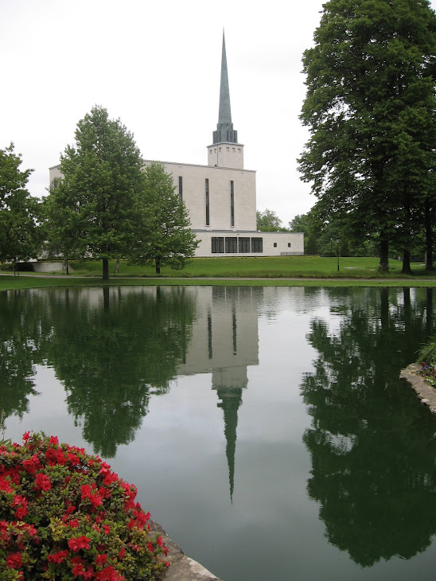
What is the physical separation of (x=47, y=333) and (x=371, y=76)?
27.6 m

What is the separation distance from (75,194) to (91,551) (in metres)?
35.6

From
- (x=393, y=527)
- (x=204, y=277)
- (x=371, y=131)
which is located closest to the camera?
(x=393, y=527)

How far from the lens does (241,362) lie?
407 inches

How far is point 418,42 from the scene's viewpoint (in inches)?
1328

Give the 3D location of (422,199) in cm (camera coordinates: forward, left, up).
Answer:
(3300, -1292, 574)

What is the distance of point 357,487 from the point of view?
198 inches

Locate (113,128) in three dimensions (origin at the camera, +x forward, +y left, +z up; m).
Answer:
(38.38, 7.67, 11.87)

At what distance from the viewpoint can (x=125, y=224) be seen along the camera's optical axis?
36.7 meters

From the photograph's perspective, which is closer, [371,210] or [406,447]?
[406,447]

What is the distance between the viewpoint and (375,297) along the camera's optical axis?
23.8 meters

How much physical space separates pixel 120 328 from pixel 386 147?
24.4 metres

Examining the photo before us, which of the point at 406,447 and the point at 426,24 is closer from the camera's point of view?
the point at 406,447

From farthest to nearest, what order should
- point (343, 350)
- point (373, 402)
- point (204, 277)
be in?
point (204, 277) → point (343, 350) → point (373, 402)

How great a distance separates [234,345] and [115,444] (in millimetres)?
6097

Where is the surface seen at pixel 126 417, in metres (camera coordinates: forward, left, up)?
(7.06, 1.24, -1.71)

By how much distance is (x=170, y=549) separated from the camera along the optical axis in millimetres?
3576

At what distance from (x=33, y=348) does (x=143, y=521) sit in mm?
9434

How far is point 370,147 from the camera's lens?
3338 cm

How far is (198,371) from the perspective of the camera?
9.64 meters

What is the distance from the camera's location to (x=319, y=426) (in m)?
6.69

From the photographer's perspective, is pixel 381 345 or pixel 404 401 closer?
pixel 404 401

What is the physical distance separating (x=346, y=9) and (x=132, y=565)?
38.2 meters
